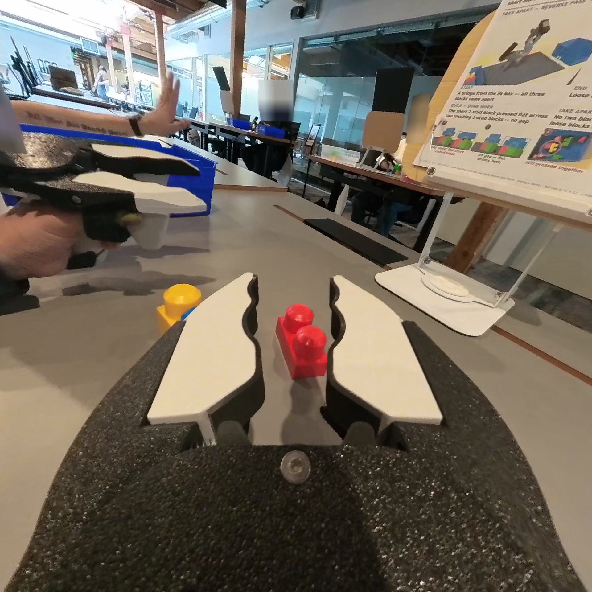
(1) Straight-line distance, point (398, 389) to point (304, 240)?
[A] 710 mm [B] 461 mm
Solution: B
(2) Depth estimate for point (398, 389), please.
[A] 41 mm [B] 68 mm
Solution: B
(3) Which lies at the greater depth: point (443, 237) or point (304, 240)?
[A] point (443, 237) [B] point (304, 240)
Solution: A
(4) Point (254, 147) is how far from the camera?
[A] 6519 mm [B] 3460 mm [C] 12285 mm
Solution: B
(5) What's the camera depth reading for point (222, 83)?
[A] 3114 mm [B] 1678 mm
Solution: A
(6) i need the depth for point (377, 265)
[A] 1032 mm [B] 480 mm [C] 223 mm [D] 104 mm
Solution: B
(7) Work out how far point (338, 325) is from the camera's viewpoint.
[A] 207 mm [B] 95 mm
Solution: B
